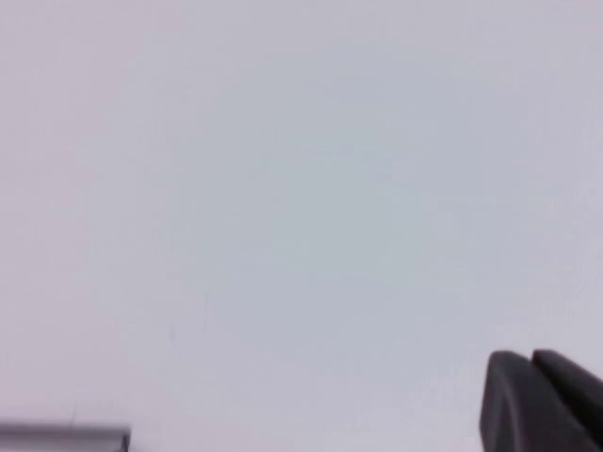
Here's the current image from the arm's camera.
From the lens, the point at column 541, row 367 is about 10.5 cm away.
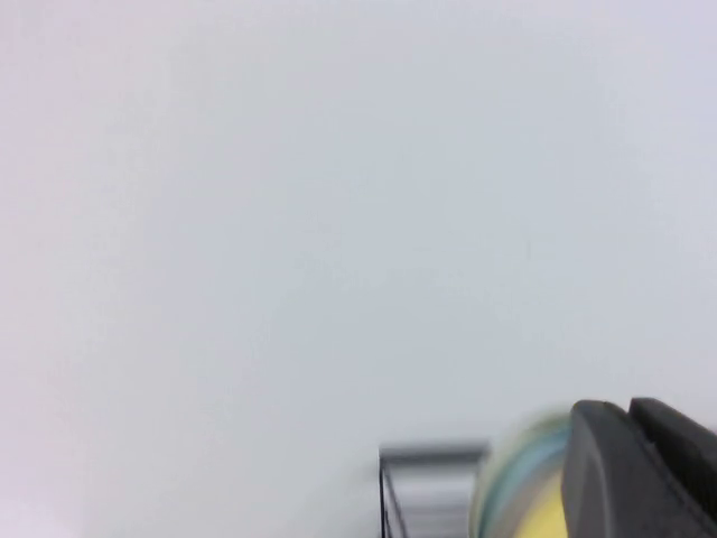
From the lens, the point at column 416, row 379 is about 68.8 cm away.
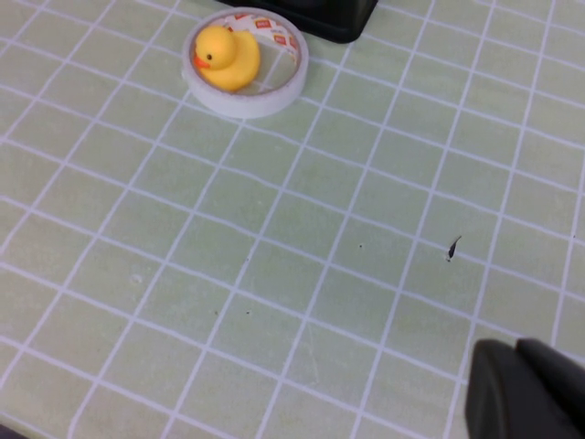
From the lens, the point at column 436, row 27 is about 46.7 cm away.
